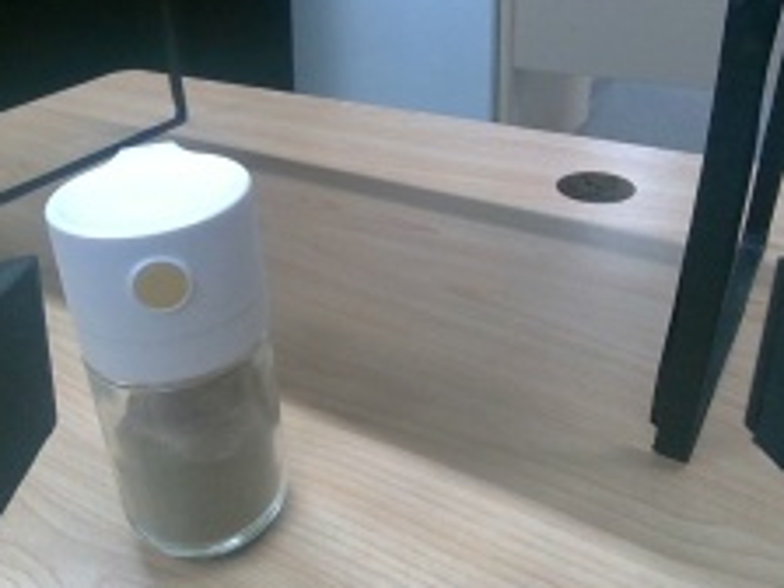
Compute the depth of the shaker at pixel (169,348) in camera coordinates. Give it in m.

roughly 0.28 m

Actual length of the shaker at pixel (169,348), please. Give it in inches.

roughly 7 in

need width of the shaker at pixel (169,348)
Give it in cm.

roughly 7 cm

